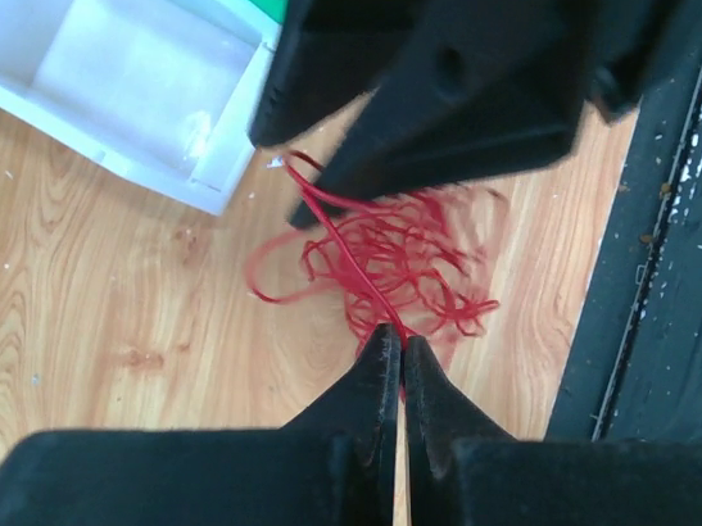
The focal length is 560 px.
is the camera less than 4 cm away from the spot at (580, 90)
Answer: No
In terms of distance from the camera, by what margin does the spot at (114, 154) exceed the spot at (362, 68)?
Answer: 16.6 cm
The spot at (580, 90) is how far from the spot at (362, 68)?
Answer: 6.3 cm
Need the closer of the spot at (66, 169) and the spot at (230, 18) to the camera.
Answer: The spot at (230, 18)
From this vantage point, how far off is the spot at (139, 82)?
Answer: 39.6 cm
